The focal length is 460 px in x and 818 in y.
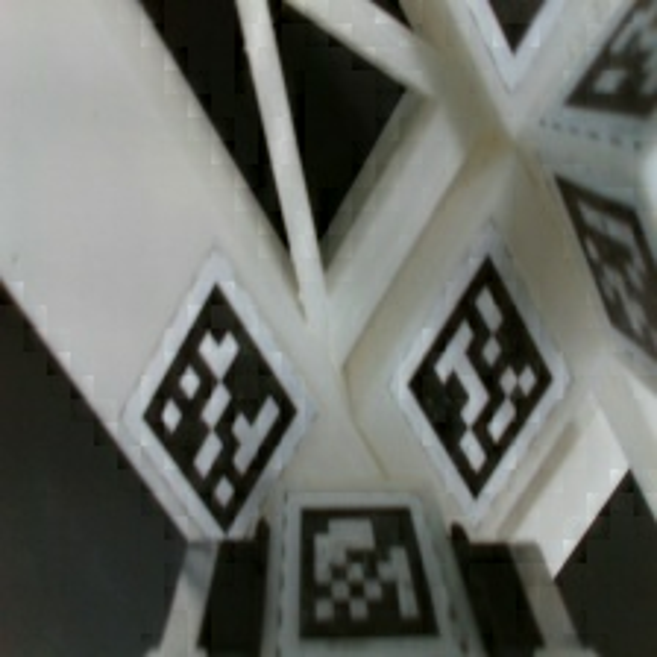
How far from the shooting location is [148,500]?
0.19 metres

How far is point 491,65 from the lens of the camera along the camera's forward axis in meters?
0.08

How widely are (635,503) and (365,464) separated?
18.0 cm

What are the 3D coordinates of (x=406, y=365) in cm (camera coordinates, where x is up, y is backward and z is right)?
(-0.4, -8.7, 1.4)

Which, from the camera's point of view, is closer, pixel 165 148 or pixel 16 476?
pixel 165 148

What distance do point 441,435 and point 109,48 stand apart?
0.07m

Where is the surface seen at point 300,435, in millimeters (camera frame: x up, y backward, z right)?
(-12, -87, -6)

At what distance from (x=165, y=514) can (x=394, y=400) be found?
0.14m

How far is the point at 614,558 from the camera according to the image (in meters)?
0.21

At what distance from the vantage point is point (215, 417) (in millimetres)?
86

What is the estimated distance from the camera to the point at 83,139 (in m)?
0.08

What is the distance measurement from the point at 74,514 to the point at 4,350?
0.04 meters

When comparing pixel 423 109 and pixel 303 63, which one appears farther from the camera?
pixel 303 63

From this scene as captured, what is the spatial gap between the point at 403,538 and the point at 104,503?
0.527 feet

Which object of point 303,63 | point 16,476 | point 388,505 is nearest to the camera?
point 388,505

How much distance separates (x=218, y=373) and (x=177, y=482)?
0.57 inches

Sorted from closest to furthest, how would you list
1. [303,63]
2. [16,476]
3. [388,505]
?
[388,505] → [303,63] → [16,476]

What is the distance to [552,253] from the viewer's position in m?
0.09

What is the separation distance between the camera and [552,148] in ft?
0.24

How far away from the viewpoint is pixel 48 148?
75 millimetres

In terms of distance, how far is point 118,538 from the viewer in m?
0.19

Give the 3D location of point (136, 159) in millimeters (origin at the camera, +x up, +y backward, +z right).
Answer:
(15, -77, -33)

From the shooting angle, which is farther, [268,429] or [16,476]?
[16,476]
